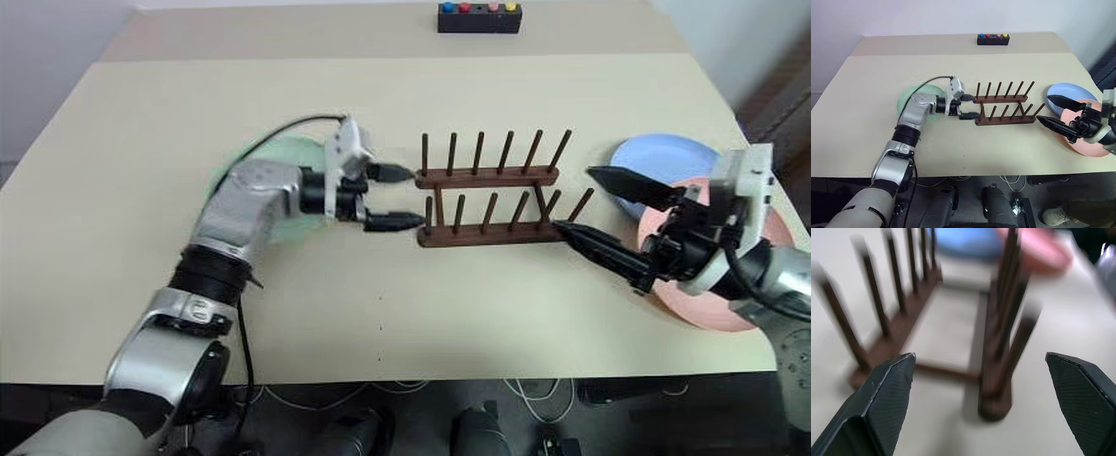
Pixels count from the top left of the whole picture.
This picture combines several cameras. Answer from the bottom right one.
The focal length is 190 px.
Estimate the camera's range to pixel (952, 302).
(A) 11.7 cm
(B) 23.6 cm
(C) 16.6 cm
B
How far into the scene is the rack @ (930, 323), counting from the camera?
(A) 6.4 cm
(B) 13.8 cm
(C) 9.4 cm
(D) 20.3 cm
D
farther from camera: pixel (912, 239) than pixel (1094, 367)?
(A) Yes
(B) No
A
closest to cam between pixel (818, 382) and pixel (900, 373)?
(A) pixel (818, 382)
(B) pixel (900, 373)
B
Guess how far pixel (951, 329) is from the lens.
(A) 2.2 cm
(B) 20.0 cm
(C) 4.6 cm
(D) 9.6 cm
B
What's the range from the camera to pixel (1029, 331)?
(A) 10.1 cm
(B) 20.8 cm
A
